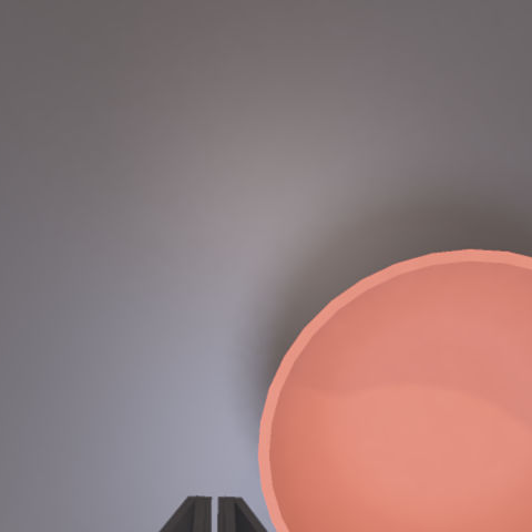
| Image-frame vertical shift to point the jaws at pixel column 285, row 94 | up |
| fingertip-to-bowl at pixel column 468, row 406 distance (cm) | 11 |
| gripper approach offset of pixel column 285, row 94 (cm) | 9 |
| pixel column 480, row 458 axial distance ahead of gripper (cm) | 8 |
| pixel column 285, row 94 offset left or right of the jaws (cm) | 2 to the right |
| pixel column 480, row 458 L/R of the jaws | right |
